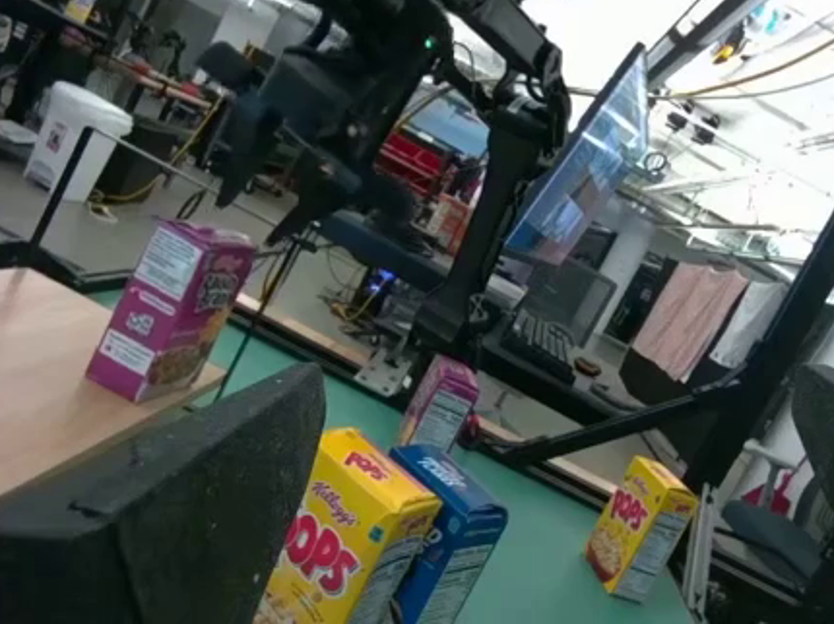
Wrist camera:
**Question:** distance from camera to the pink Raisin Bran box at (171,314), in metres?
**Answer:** The depth of the pink Raisin Bran box at (171,314) is 0.415 m.

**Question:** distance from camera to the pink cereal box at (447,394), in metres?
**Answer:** The depth of the pink cereal box at (447,394) is 0.598 m.

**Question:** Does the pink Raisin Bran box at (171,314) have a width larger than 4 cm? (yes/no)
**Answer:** Yes

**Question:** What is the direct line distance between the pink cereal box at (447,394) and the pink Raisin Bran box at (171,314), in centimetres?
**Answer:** The pink cereal box at (447,394) and the pink Raisin Bran box at (171,314) are 26.1 cm apart.

